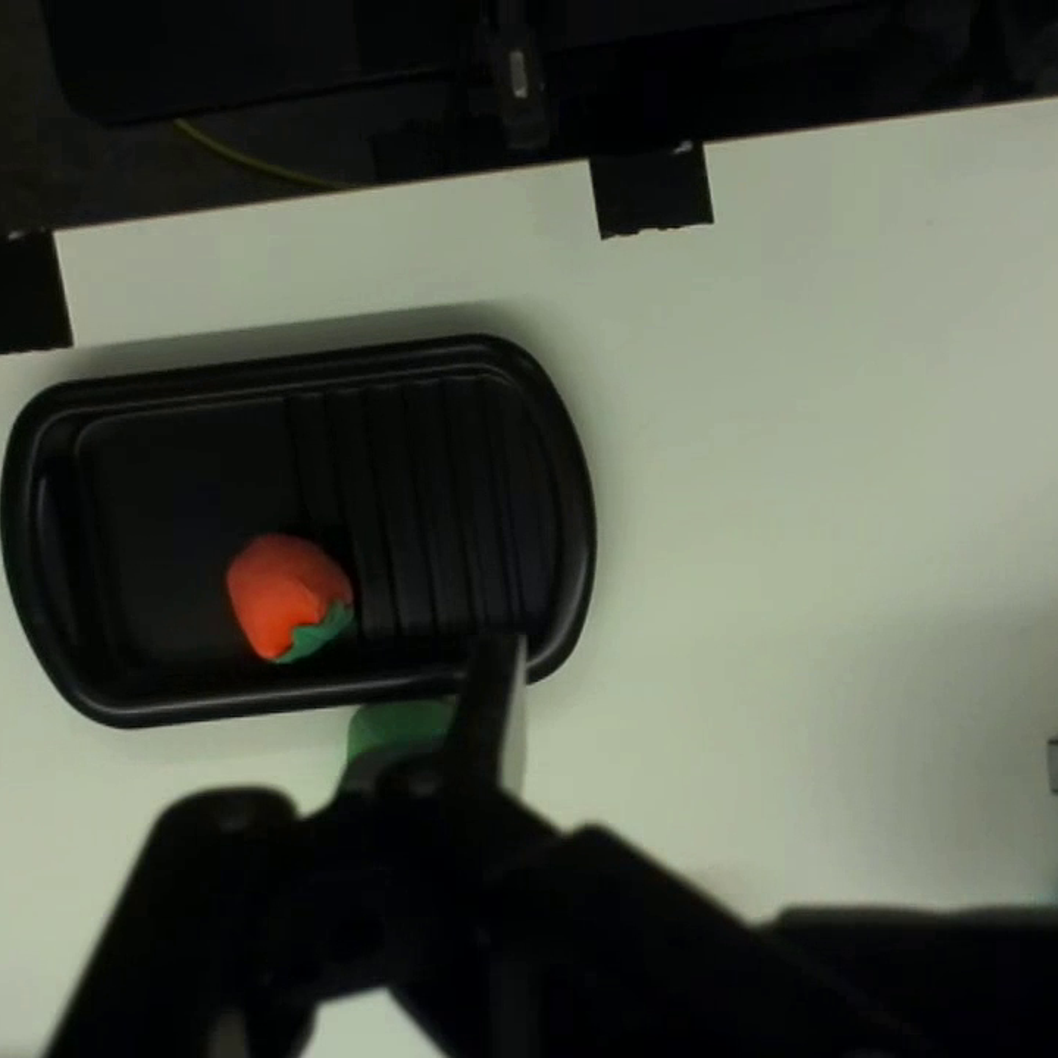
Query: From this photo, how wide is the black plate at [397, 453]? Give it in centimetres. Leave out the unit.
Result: 15.3
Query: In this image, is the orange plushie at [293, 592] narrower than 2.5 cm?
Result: No.
